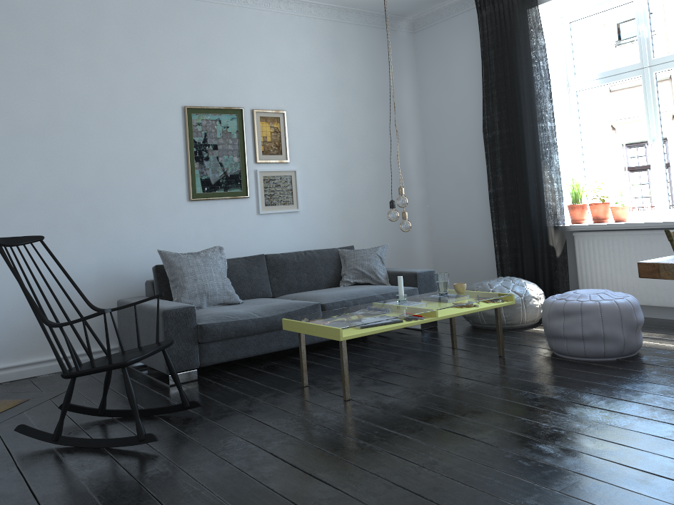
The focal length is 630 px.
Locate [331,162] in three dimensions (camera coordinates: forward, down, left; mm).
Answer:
(6165, -893, 53)

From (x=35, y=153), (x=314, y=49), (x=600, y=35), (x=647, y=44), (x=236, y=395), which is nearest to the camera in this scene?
(x=236, y=395)

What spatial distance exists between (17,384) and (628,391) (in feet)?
12.7

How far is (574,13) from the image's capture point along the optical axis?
5696 mm

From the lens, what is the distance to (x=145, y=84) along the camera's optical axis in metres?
5.09

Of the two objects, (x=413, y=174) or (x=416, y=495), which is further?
(x=413, y=174)

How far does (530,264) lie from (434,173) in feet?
5.22

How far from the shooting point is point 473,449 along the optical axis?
2.65 m

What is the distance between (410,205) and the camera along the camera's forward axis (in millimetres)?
6751

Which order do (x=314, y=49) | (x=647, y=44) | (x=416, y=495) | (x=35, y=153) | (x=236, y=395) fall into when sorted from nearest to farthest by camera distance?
(x=416, y=495) < (x=236, y=395) < (x=35, y=153) < (x=647, y=44) < (x=314, y=49)

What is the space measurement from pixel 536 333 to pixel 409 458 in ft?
8.33

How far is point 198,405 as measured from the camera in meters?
3.45

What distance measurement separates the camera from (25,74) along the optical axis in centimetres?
458

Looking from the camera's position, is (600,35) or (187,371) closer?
(187,371)

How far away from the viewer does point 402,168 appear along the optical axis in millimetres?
6692

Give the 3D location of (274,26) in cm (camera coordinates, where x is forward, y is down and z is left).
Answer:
(578, -215, 60)

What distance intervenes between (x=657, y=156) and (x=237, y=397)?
3965 mm

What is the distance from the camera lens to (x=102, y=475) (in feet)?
8.85

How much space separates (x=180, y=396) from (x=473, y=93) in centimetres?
424

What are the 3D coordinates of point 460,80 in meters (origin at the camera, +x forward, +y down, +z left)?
(6.31, -1.77, -1.28)

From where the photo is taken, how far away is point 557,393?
3.32 m

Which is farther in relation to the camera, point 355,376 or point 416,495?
point 355,376

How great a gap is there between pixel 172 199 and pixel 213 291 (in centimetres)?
103
